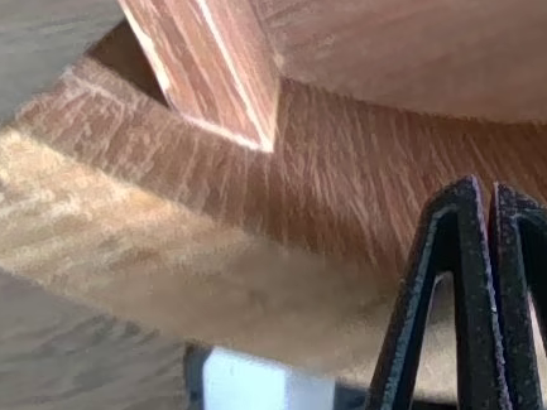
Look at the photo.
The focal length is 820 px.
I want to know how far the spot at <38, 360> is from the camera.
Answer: 868 mm
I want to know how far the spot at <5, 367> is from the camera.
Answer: 873 mm
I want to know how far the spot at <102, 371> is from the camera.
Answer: 870 mm
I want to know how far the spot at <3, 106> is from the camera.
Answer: 756 mm
